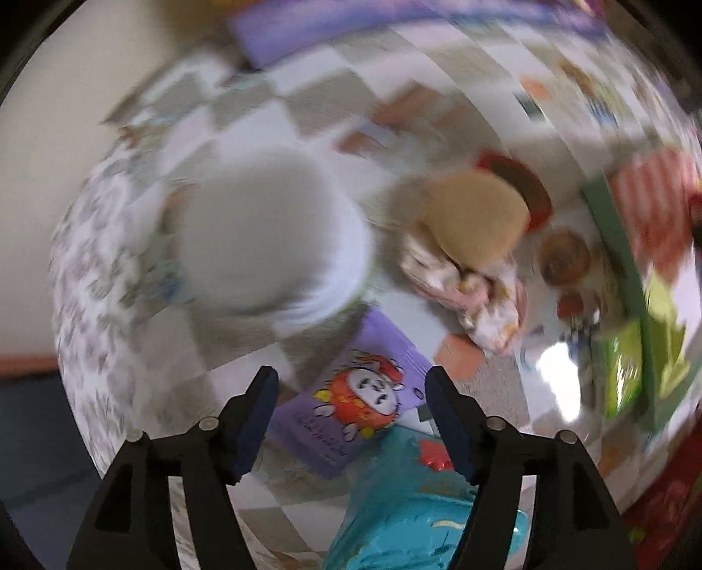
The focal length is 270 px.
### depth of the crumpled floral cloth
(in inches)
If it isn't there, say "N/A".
5.2 inches.

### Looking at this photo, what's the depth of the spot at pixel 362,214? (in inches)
6.4 inches.

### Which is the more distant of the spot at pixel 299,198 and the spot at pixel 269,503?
The spot at pixel 269,503.

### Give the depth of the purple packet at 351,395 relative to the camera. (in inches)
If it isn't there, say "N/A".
5.6 inches.

